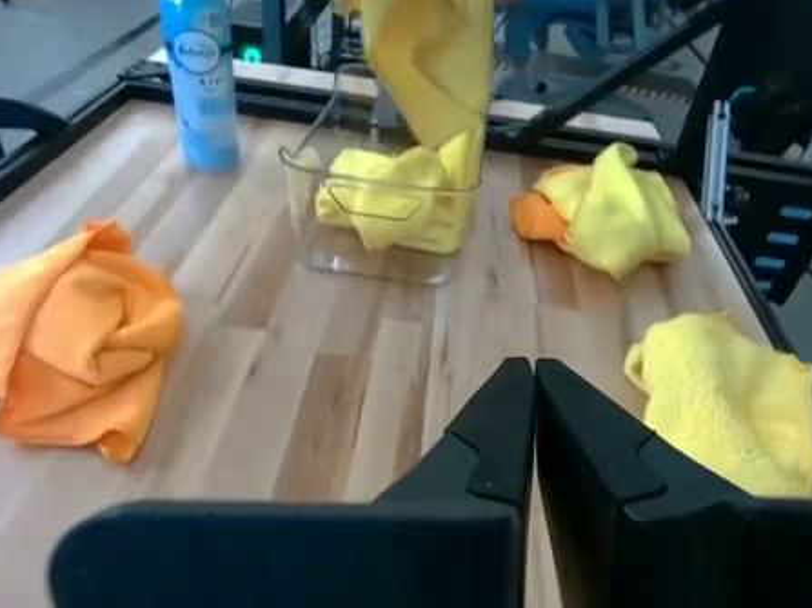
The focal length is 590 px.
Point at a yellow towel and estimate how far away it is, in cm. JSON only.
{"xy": [611, 198], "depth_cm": 61.8}
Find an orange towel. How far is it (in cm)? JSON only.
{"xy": [66, 342], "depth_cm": 37.0}
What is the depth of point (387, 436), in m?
0.408
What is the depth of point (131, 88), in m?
0.739
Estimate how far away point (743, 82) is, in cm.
73.3
